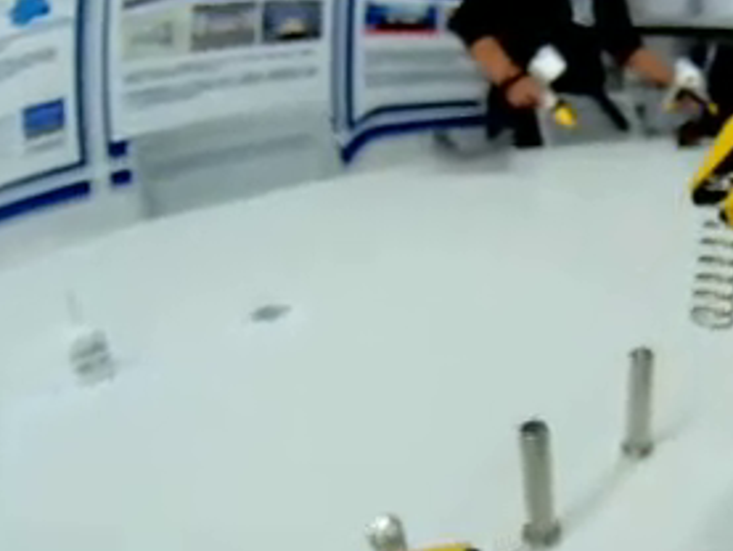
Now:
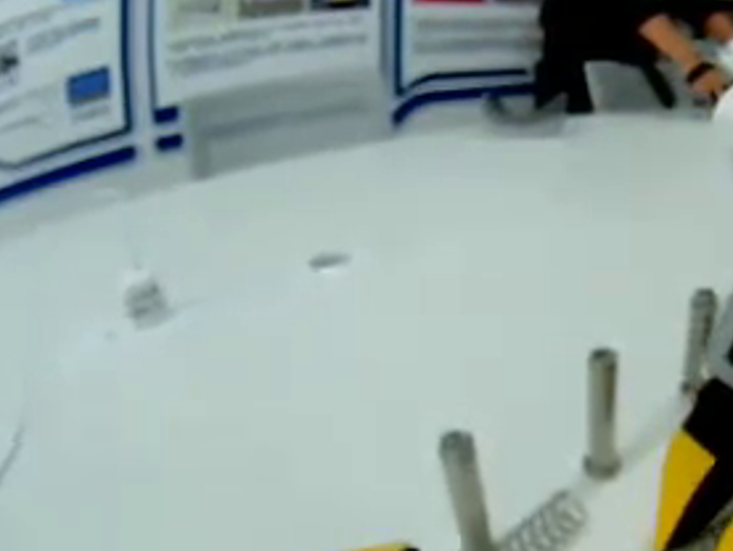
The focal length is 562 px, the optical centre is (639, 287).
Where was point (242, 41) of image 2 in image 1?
[194, 73]
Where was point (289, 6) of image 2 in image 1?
[241, 38]
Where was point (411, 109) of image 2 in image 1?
[360, 144]
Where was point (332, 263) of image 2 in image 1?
[274, 315]
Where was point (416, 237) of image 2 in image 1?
[359, 286]
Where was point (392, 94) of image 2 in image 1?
[343, 127]
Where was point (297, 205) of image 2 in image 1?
[243, 250]
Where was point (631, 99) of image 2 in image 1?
[581, 131]
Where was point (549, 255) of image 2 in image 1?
[491, 304]
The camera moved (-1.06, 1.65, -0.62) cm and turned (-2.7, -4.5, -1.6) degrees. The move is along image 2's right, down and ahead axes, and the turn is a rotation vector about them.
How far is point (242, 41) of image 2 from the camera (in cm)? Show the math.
Match in image 1: (194, 73)
Lens distortion: too large to triangulate
Depth by eye: about 149.9 cm
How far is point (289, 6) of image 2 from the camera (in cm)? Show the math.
Match in image 1: (241, 38)
Lens distortion: too large to triangulate
Depth by eye: about 158.8 cm
